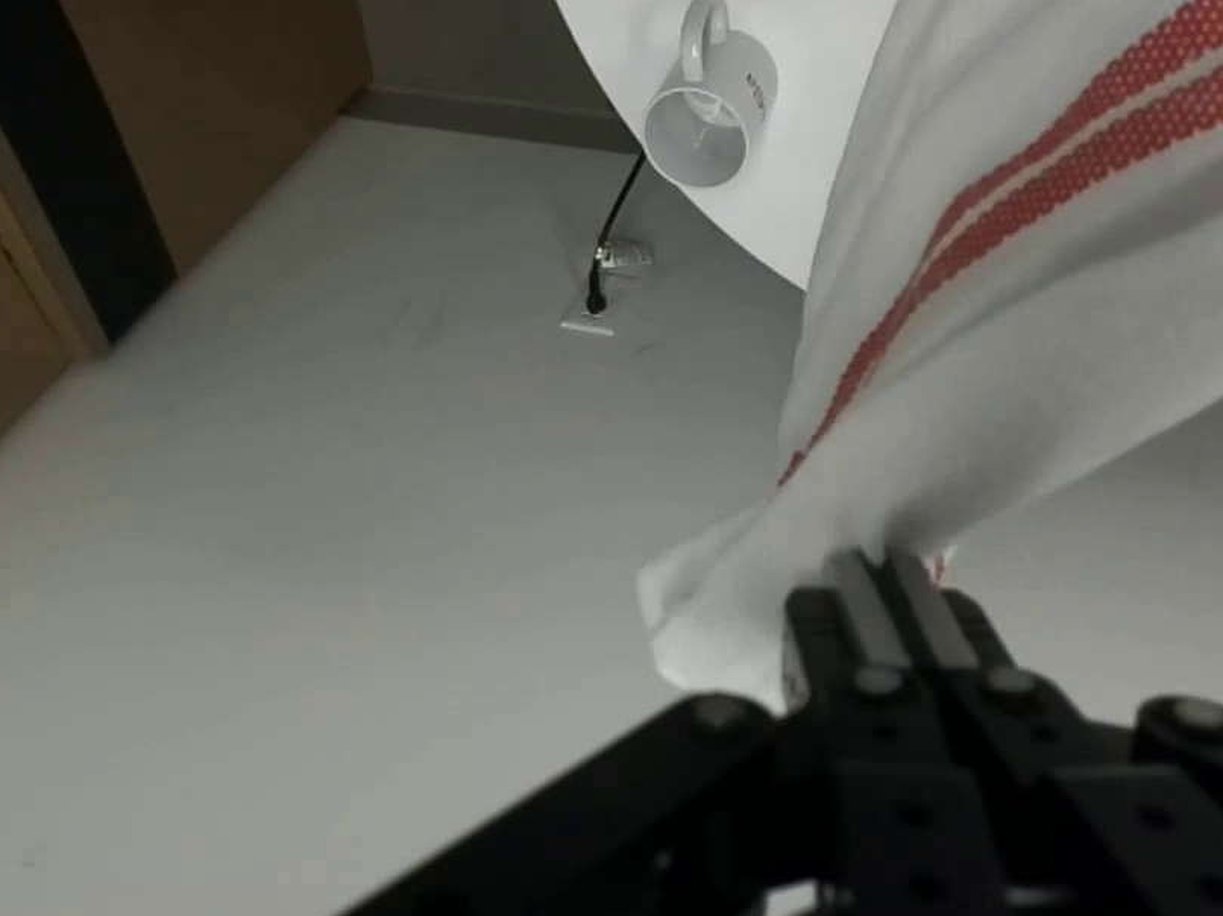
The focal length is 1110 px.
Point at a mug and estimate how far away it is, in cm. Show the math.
Pixel: (735, 90)
Edge pixels: (678, 185), (741, 31)
Apparent size = √((741 − 678)² + (185 − 31)²) = 166 px
Real size ≈ 12.0 cm
Depth = focal length × real size ÷ apparent size = 1110 × 12.0 ÷ 166 = 80.2 cm
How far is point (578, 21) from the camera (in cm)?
87.5
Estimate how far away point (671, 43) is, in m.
0.86
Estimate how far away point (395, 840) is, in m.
0.95
